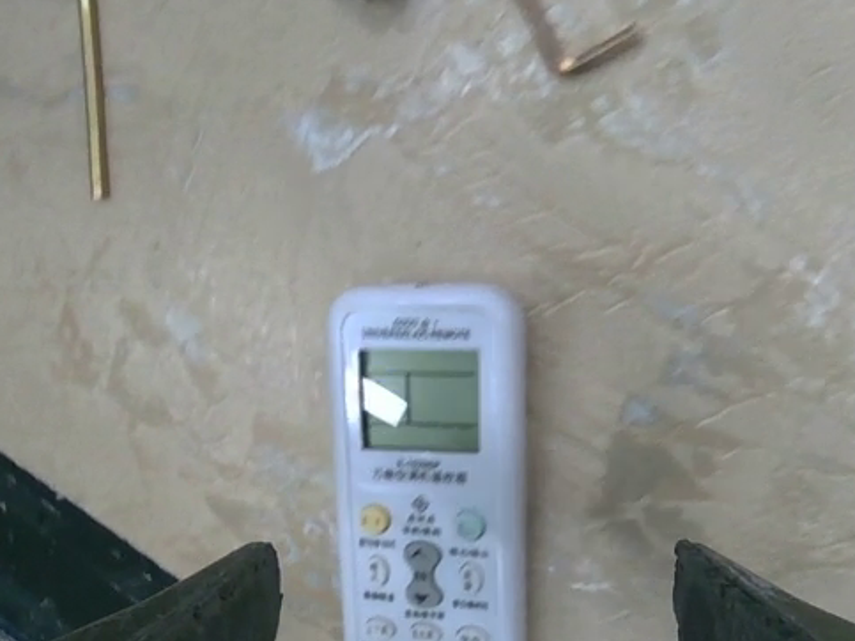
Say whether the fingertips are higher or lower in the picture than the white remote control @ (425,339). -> lower
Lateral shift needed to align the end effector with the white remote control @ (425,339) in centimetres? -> 1.3cm to the left
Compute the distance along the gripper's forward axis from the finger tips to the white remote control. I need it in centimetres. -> about 6.3cm
